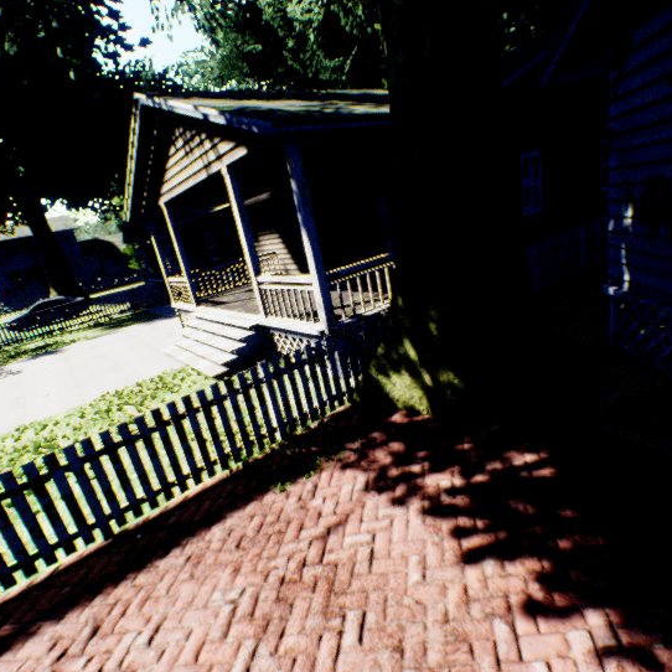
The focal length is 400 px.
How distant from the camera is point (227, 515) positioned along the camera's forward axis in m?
4.60

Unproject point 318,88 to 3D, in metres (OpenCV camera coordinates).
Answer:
(-1.93, -25.38, 41.50)

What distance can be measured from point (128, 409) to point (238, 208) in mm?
5020

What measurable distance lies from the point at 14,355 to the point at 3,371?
3.24m

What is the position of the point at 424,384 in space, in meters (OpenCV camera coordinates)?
(1.26, 0.71, 5.73)

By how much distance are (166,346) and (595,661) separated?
13.3 meters

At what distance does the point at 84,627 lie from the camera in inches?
137

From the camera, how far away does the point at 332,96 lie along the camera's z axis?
1095 centimetres

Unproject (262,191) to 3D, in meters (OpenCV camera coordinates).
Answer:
(-2.94, -5.67, 15.73)

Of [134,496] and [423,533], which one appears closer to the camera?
[423,533]

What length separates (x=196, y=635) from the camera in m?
3.23

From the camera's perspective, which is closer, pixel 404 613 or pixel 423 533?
pixel 404 613

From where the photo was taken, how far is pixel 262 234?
1836 cm

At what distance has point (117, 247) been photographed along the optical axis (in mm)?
52218

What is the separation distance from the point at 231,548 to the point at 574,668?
3.06 metres

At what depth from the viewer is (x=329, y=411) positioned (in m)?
6.65

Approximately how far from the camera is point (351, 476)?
192 inches

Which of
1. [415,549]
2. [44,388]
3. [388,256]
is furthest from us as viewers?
[44,388]

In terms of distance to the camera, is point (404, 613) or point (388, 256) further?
point (388, 256)

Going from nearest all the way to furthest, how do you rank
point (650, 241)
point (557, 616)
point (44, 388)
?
point (557, 616) < point (650, 241) < point (44, 388)

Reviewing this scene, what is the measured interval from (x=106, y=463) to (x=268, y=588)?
4.27 m

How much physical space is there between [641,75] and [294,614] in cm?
735

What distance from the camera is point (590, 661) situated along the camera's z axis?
2.60m
